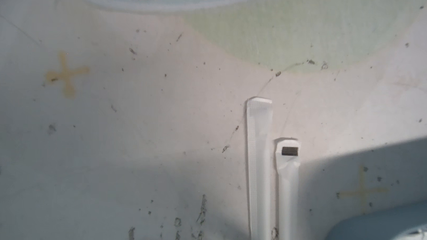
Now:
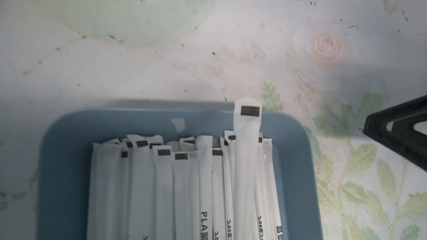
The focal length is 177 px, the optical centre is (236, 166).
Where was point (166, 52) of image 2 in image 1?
[385, 65]
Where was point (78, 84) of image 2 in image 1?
[286, 147]
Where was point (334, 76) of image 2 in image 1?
out of view
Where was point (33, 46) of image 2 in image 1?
[225, 106]
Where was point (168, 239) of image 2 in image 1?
out of view
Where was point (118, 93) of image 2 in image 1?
[335, 148]
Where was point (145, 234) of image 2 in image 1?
out of view
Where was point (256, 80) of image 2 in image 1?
out of view
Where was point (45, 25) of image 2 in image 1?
[232, 71]
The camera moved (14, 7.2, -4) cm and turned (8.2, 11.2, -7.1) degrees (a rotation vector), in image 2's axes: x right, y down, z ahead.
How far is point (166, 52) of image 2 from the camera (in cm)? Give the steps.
In image 1: (385, 65)
Lens distortion: small, but non-square pixels can throw off triangulation
Depth by eye ≈ 17.1 cm
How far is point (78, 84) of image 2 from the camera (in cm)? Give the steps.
In image 1: (286, 147)
Lens distortion: small, but non-square pixels can throw off triangulation
Depth by eye ≈ 14.8 cm
